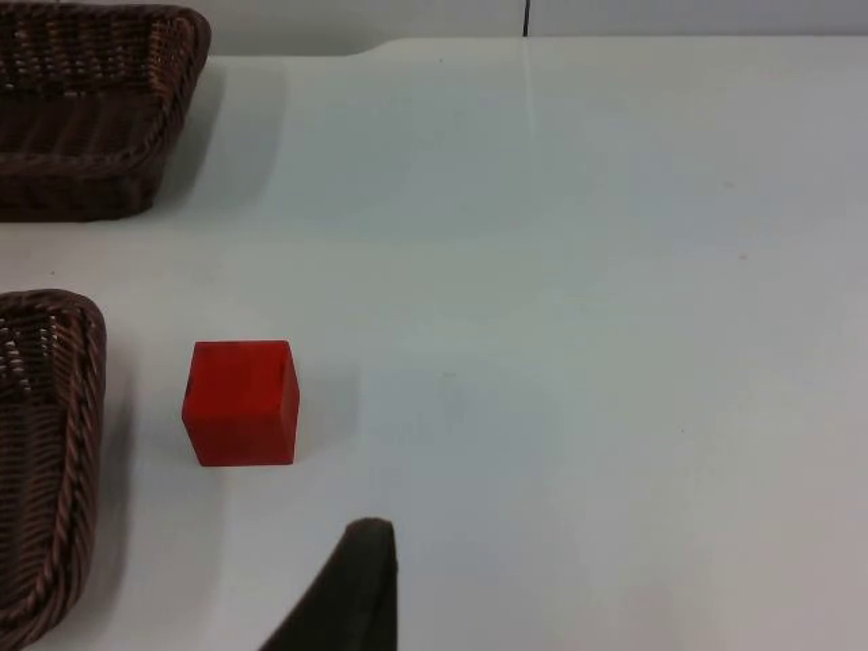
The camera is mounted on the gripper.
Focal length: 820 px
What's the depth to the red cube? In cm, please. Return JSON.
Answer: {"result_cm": 40.2}
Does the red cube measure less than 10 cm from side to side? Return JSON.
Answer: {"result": true}
